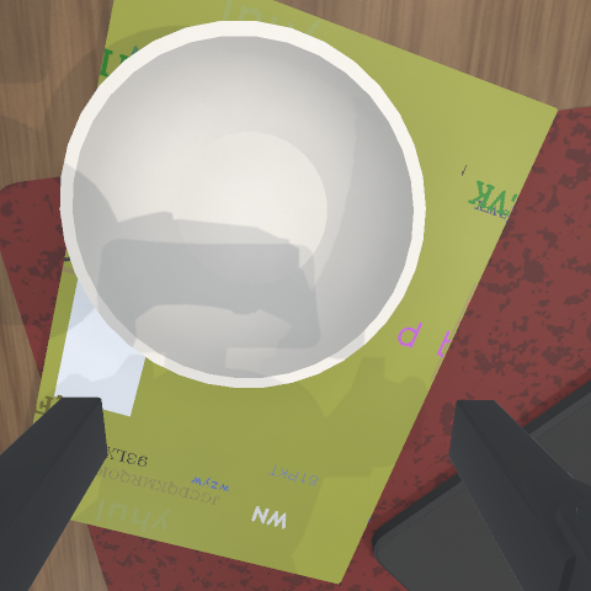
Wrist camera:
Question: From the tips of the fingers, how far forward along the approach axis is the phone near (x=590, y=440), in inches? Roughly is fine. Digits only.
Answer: 3

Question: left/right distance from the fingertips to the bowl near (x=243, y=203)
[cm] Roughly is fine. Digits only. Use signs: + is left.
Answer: +1

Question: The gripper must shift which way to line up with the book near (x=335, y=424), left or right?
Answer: right

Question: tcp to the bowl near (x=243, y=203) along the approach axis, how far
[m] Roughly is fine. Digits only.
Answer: 0.06

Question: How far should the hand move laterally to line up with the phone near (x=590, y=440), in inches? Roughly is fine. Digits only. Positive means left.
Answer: -5

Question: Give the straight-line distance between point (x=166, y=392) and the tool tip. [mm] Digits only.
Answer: 84

